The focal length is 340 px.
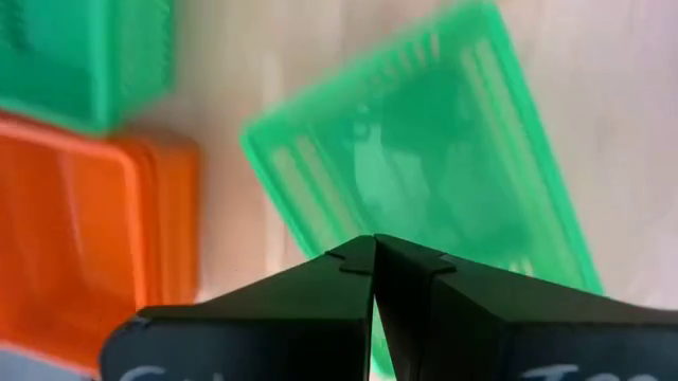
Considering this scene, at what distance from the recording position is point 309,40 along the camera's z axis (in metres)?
0.206

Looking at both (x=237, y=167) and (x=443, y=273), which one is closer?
(x=443, y=273)

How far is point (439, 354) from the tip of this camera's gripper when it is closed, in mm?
59

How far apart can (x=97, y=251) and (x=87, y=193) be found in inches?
1.79

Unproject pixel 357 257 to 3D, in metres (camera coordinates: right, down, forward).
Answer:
(0.003, 0.014, 0.072)

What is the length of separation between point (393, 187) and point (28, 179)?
0.227m

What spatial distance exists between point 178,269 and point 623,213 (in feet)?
0.882

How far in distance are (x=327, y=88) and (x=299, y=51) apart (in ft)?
0.093

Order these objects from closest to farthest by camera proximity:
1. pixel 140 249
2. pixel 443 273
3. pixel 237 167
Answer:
pixel 443 273 < pixel 140 249 < pixel 237 167

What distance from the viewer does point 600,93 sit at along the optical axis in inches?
7.26

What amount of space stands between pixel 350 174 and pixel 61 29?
0.206 metres

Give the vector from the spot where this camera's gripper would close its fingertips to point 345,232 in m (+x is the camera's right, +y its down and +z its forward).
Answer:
(-0.008, 0.007, 0.122)

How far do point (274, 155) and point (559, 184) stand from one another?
0.175m

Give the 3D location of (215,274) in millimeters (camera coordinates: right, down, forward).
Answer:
(-96, 62, 260)

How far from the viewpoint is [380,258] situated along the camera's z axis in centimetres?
8.8

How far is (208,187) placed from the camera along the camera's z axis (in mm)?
243

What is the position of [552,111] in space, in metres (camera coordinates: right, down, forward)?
(0.118, -0.046, 0.191)

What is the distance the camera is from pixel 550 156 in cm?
19.6

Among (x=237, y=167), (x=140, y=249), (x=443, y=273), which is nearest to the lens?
(x=443, y=273)

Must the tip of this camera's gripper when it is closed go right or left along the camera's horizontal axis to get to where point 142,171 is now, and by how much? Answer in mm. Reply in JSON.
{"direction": "left", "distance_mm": 108}

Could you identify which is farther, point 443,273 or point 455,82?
point 455,82

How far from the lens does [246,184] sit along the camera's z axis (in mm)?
240

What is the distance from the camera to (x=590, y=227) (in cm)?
20.3

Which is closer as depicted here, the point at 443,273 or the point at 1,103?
the point at 443,273

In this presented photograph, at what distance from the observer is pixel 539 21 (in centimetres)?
18.1

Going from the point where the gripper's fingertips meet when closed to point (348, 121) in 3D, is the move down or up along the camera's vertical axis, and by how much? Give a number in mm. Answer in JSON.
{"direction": "up", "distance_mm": 64}

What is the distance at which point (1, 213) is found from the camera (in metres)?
0.201
